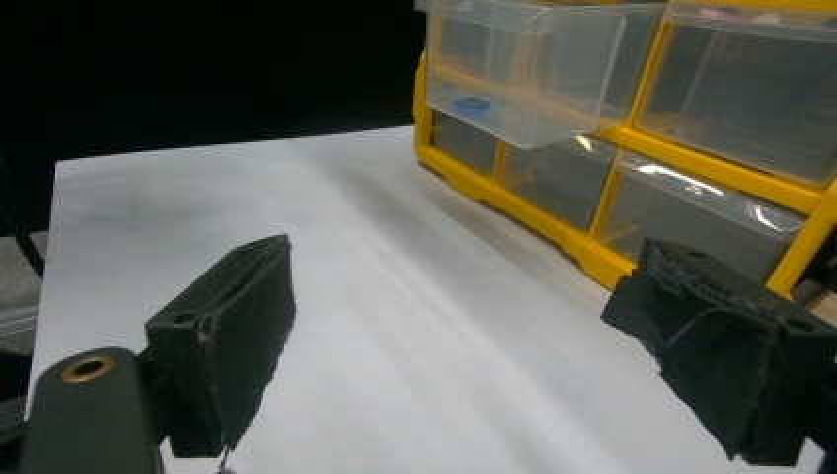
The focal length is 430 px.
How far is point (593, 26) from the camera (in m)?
0.25
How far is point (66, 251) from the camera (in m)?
0.33
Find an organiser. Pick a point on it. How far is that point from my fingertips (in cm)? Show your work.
Where the fingertips would meet: at (451, 261), depth ≈ 11.2 cm
Organiser: at (535, 64), depth ≈ 24.6 cm
Forward = object depth - fingertip depth = 24.6 - 11.2 = 13.4 cm
Right of the fingertips ≈ 5.9 cm
Down from the fingertips ≈ -10.5 cm
Total distance = √(forward² + right² + down²) = √(13.4² + 5.9² + (-10.5)²) = 18.0 cm
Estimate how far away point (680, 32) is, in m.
0.27
